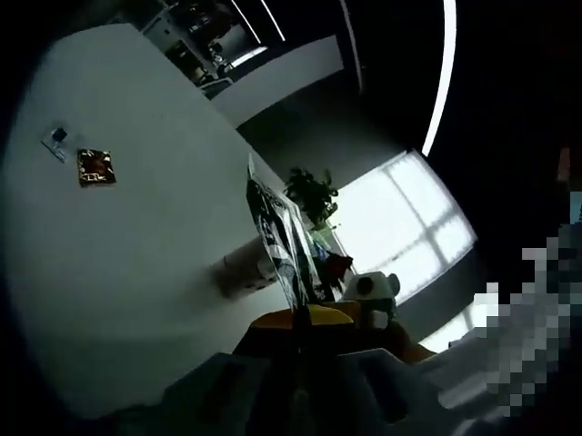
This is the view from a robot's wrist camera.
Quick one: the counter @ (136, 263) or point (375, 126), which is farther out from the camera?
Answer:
point (375, 126)
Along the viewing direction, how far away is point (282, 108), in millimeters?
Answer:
around 3152mm
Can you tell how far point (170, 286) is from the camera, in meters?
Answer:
around 0.205m
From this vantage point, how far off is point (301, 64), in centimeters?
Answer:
around 222.5cm
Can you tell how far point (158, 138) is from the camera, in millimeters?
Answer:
around 322mm
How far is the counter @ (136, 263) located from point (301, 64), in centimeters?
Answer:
around 314.2cm
